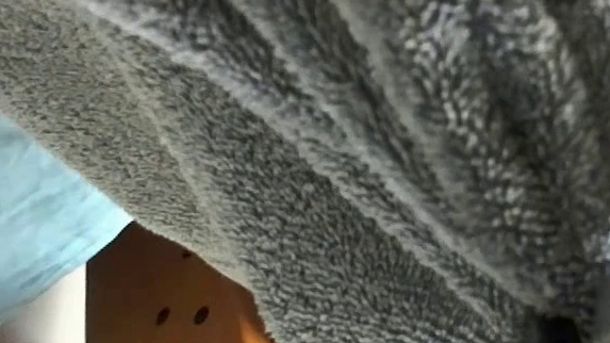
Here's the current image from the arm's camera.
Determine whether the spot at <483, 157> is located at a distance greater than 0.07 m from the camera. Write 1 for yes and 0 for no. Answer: 1
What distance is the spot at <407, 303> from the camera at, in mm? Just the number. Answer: 178
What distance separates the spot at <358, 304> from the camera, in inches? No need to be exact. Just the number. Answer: 7
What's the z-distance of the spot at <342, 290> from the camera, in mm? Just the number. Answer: 185
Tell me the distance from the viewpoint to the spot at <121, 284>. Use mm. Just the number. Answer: 521
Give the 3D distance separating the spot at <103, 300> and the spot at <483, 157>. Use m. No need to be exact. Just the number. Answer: 0.42
